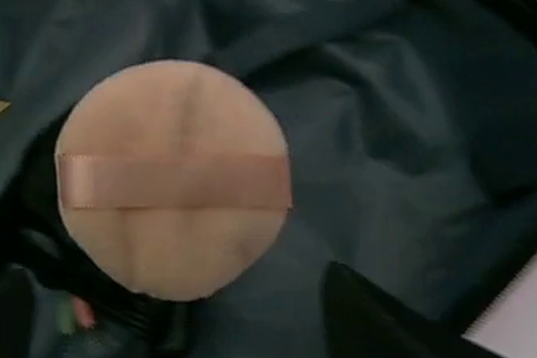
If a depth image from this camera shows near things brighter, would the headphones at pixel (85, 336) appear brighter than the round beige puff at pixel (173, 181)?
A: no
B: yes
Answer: A
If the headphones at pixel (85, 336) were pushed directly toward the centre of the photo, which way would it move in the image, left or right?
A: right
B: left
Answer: A
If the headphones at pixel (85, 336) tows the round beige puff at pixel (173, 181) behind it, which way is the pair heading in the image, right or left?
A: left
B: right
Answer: A
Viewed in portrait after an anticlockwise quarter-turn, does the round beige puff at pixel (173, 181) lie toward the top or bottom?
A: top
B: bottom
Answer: B
